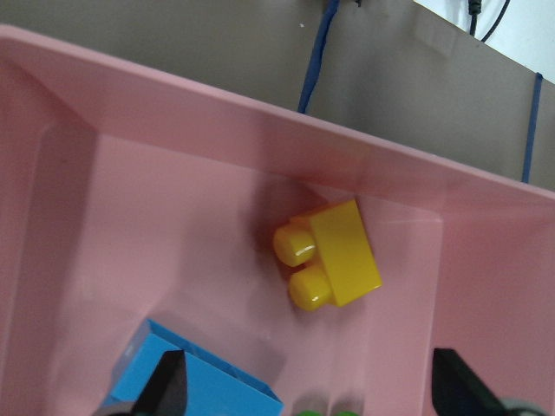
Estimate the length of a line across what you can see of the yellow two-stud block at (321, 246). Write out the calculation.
Real span ~ 6.8 cm
Edges: (310, 211), (341, 305)
Span in the image = sqrt((341 - 310)**2 + (305 - 211)**2) = 99 px
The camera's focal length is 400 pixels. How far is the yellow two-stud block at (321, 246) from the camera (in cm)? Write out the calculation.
Distance = focal length * real span / span in the image = 400 * 6.8 / 99 = 27.5 cm
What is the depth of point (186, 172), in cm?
26.2
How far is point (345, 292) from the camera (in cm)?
27.6
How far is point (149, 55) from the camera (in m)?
0.26
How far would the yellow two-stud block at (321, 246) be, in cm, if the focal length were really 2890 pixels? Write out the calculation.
Distance = focal length * real span / span in the image = 2890 * 6.8 / 99 = 198.5 cm
